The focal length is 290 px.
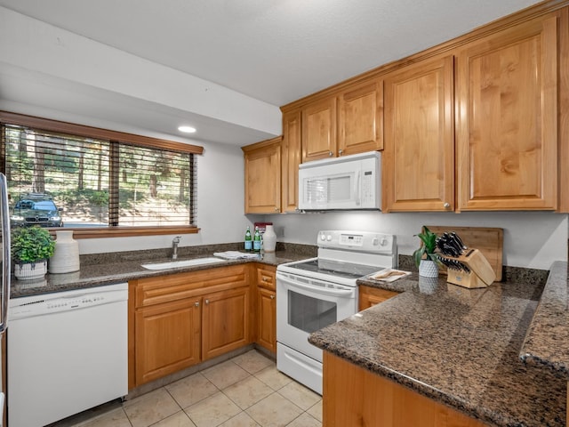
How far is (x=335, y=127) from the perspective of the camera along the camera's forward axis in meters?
2.41

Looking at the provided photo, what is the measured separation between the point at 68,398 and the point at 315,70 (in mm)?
2712

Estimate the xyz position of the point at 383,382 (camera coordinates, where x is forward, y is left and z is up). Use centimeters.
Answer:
(86, -29, -50)

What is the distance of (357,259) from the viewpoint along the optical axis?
2449 millimetres

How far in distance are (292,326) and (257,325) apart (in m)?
0.59

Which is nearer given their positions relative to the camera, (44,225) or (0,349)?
(0,349)

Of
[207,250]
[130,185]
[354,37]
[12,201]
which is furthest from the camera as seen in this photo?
[207,250]

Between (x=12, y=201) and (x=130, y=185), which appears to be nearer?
(x=12, y=201)

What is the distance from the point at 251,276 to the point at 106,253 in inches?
49.2

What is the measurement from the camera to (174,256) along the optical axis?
2752 millimetres

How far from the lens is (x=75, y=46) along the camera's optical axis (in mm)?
1700

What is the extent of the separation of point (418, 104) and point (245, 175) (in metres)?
2.02

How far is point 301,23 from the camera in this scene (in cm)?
161

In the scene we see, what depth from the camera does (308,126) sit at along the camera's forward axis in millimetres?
2625

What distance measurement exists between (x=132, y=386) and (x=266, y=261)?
4.39 feet

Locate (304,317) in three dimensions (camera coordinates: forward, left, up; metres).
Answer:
(2.21, -0.15, -0.79)

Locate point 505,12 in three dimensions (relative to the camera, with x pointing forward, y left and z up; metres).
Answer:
(1.55, -1.18, 1.07)

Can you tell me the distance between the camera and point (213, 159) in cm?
317

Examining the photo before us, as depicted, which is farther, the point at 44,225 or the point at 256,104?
the point at 256,104

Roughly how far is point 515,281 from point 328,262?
1.28m

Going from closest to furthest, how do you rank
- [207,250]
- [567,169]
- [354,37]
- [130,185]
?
[567,169], [354,37], [130,185], [207,250]

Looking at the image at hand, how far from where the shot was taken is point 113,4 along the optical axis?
4.83 ft

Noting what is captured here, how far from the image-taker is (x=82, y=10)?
1.51 meters
